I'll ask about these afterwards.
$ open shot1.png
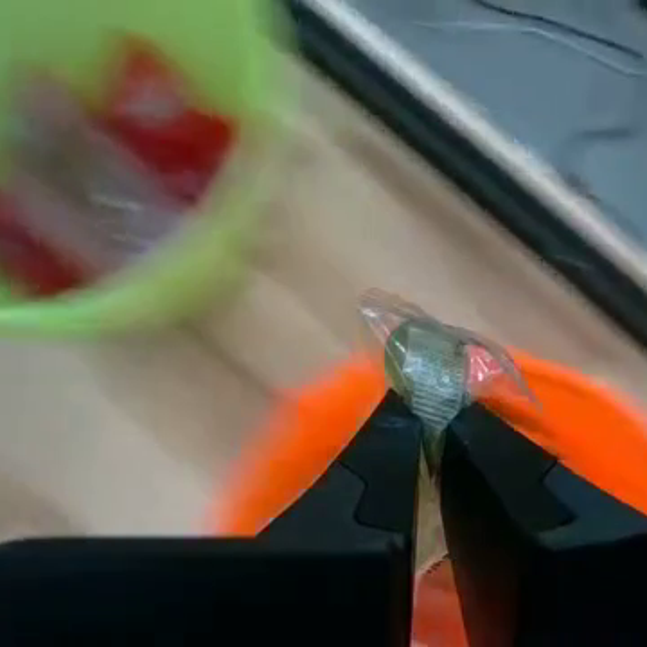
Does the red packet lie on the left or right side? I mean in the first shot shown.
Left
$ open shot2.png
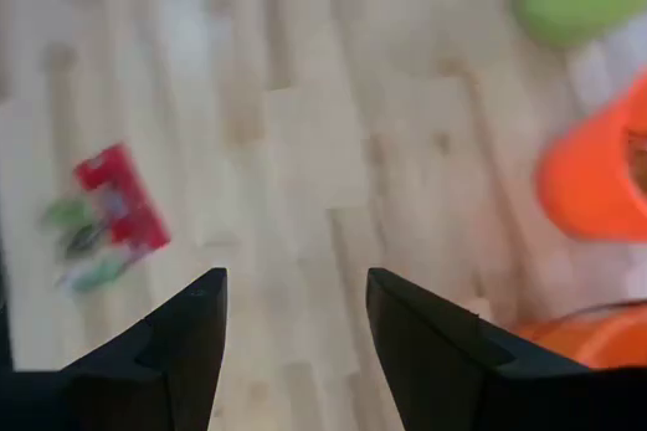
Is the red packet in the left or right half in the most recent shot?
Left
